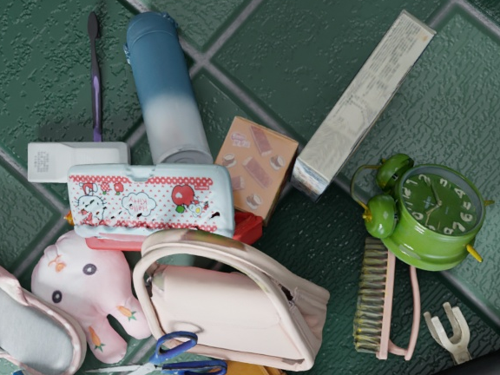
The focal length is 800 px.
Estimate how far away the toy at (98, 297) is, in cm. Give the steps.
Edges: (56, 240), (149, 337)
Real size: about 15.9 cm
Size in the image = sqrt((149 - 56)^2 + (337 - 240)^2) = 134 px
Distance = focal length * real size / size in the image = 800 * 15.9 / 134 = 94.9 cm
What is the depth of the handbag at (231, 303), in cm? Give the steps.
Edges: (132, 275), (325, 323)
Real size: about 20.7 cm
Size in the image = sqrt((325 - 132)^2 + (323 - 275)^2) = 199 px
Distance = focal length * real size / size in the image = 800 * 20.7 / 199 = 83.2 cm
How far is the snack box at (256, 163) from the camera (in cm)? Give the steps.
Edges: (268, 128), (235, 209)
Real size: about 9.9 cm
Size in the image = sqrt((268 - 235)^2 + (209 - 128)^2) = 87 px
Distance = focal length * real size / size in the image = 800 * 9.9 / 87 = 91.0 cm
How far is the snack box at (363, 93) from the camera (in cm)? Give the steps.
Edges: (420, 20), (299, 189)
Real size: about 22.4 cm
Size in the image = sqrt((420 - 299)^2 + (189 - 20)^2) = 208 px
Distance = focal length * real size / size in the image = 800 * 22.4 / 208 = 86.2 cm
